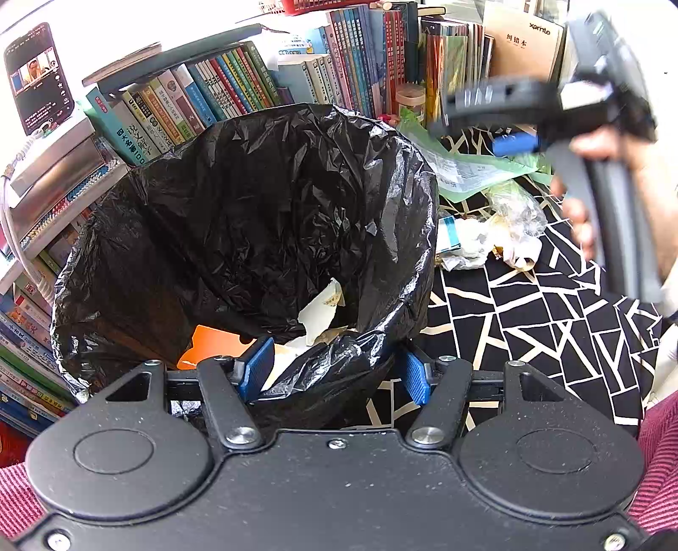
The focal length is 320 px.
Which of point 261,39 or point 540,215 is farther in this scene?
point 540,215

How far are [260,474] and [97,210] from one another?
0.270 m

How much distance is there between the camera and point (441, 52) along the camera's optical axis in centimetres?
44.1

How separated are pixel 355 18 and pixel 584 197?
0.416m

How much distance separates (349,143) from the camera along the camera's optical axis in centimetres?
26.2

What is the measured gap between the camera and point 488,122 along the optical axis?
17.3 centimetres

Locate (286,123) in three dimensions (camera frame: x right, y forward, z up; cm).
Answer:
(-4.7, 27.3, 13.5)

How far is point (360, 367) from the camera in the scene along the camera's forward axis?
0.105 metres

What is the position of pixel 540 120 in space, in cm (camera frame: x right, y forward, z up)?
(12.7, 15.1, 9.2)

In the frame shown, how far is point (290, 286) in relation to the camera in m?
0.361

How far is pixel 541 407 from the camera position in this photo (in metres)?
0.062

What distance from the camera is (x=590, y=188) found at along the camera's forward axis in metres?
0.142

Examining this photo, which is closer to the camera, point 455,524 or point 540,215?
point 455,524

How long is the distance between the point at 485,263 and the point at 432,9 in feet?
1.623

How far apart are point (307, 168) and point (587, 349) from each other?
0.411 metres

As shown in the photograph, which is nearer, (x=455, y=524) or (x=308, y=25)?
(x=455, y=524)

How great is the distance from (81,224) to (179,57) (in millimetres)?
206

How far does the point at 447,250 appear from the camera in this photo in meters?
0.397

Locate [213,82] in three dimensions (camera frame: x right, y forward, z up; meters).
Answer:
(-0.149, 0.316, 0.226)

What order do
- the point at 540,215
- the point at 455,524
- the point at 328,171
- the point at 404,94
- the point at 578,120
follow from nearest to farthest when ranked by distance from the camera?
1. the point at 455,524
2. the point at 578,120
3. the point at 328,171
4. the point at 540,215
5. the point at 404,94

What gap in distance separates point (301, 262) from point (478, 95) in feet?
0.838

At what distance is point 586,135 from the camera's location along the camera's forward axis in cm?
13.1

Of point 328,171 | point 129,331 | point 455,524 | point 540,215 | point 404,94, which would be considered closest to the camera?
point 455,524
